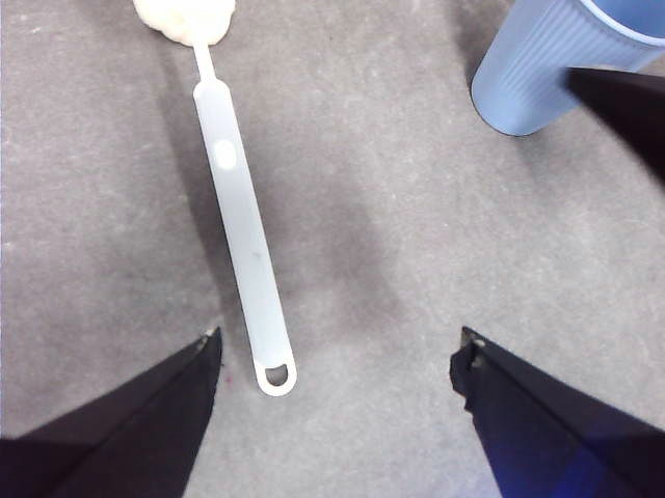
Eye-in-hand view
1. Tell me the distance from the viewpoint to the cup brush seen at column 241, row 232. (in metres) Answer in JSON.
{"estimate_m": 0.237}
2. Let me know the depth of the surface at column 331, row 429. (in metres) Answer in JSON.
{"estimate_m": 0.233}
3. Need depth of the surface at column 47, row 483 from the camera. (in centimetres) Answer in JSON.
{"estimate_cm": 6.5}
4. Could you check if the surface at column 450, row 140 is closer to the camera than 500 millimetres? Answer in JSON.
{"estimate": true}
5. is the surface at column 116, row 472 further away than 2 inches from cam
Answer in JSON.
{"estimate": true}
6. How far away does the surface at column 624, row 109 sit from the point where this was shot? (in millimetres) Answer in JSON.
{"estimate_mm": 172}
